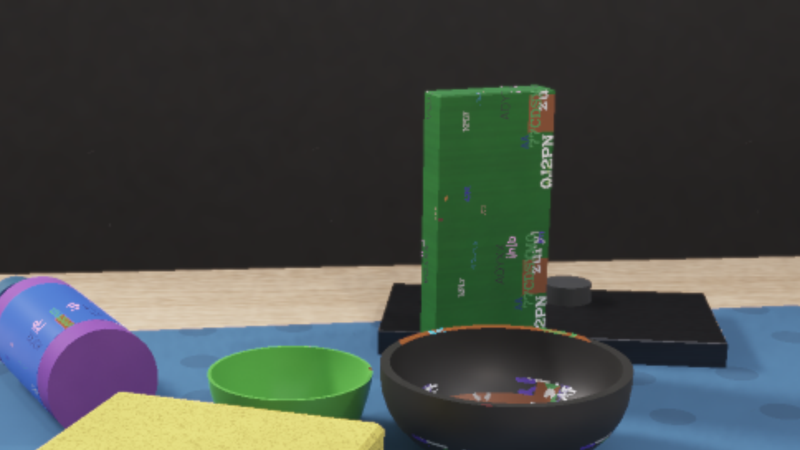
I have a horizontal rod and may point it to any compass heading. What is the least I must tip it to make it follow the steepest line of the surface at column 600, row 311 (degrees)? About 0°
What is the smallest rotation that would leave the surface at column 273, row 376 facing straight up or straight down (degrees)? About 73°
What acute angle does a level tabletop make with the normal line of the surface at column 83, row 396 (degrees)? About 0°
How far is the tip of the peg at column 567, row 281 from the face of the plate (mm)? About 10 mm
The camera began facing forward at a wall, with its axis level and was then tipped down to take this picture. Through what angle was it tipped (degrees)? About 13°
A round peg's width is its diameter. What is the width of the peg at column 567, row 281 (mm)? About 26 mm
